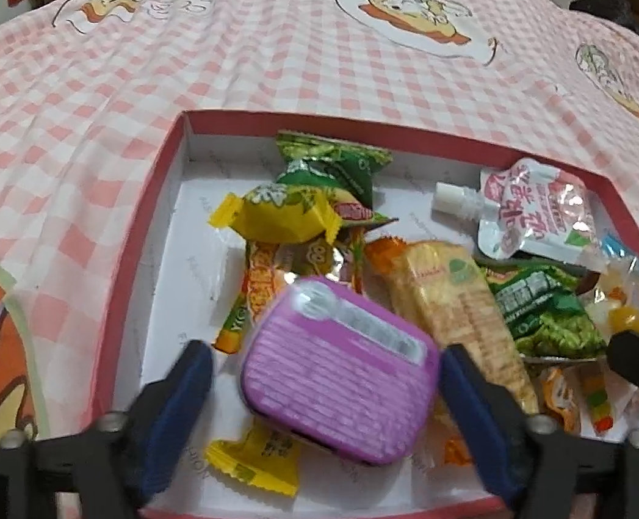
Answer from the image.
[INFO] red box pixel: x=120, y=272
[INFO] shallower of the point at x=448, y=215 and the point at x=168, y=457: point at x=168, y=457
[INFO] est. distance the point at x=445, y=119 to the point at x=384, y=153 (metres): 0.167
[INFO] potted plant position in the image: Not visible.
